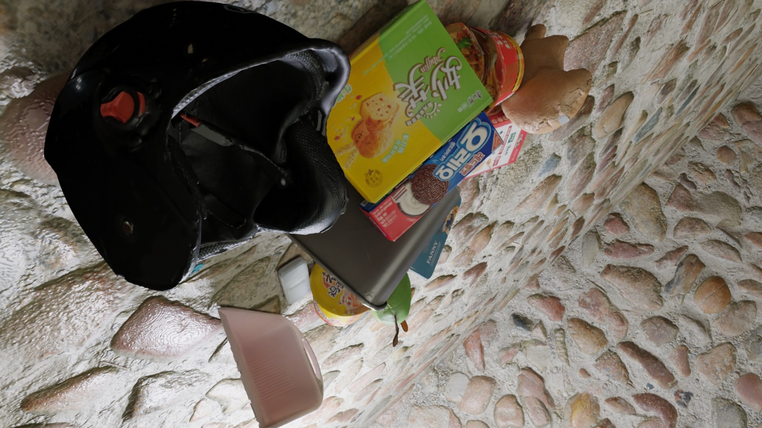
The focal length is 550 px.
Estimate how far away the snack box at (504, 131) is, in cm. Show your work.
Edge pixels: (500, 110), (475, 176)
True size ≈ 12.2 cm
Size in the image = √((500 − 475)² + (176 − 110)²) = 71 px
Distance = focal length × true size / size in the image = 550 × 12.2 / 71 = 94.5 cm
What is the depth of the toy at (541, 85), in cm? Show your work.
Edge pixels: (566, 36), (523, 130)
True size ≈ 16.5 cm
Size in the image = √((566 − 523)² + (130 − 36)²) = 103 px
Distance = focal length × true size / size in the image = 550 × 16.5 / 103 = 88.1 cm
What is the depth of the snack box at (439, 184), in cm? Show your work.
Edge pixels: (374, 225), (497, 133)
True size ≈ 20.8 cm
Size in the image = √((497 − 374)² + (225 − 133)²) = 154 px
Distance = focal length × true size / size in the image = 550 × 20.8 / 154 = 74.3 cm
